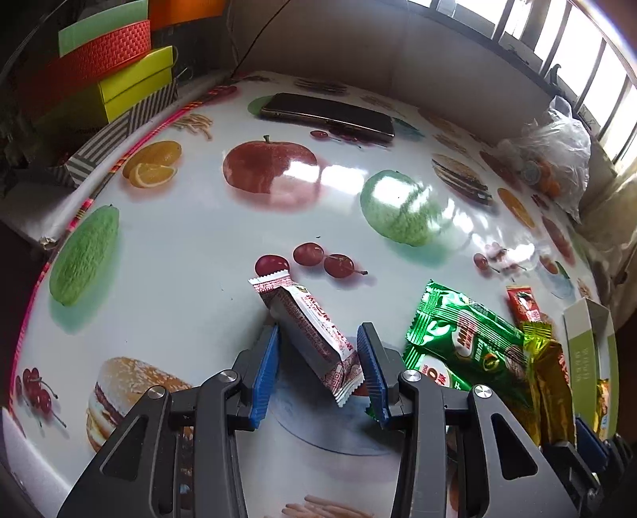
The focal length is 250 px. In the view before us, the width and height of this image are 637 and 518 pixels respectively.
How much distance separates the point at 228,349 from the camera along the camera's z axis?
119 mm

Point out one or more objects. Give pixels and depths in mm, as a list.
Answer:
- fruit-print table [179,247]: 144 mm
- phone [329,116]: 252 mm
- red-and-white snack bar [309,333]: 108 mm

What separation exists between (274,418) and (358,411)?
1.72 inches

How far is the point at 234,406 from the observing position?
67 millimetres

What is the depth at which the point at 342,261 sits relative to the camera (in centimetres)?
15.8

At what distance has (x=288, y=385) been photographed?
0.115 metres

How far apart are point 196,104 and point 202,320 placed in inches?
11.91

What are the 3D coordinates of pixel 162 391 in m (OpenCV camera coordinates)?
(-0.053, 0.042, 0.064)

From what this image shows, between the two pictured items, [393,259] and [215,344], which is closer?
[215,344]

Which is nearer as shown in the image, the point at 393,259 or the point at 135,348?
the point at 135,348

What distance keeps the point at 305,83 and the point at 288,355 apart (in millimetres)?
419

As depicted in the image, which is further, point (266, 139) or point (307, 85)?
point (307, 85)

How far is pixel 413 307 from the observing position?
0.150 metres

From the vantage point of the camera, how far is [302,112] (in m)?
0.248

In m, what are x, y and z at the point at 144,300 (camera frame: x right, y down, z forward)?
(-0.105, 0.020, 0.122)

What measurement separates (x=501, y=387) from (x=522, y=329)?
6.4cm

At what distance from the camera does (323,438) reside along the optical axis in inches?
4.06

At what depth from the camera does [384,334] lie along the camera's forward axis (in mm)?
137
